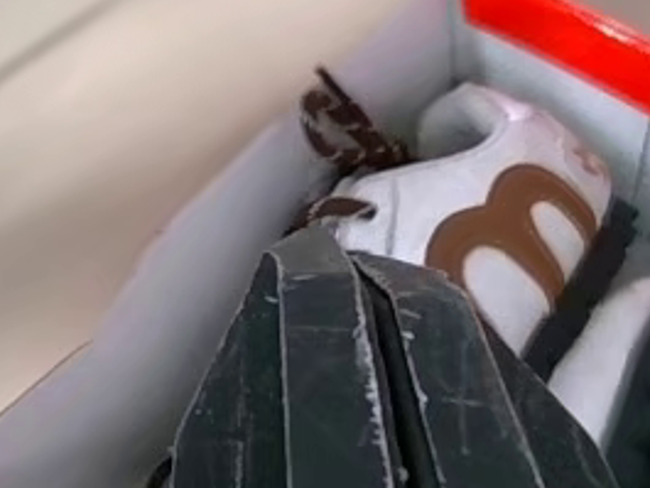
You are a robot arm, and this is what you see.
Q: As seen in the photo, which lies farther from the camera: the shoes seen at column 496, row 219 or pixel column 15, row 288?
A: Pixel column 15, row 288
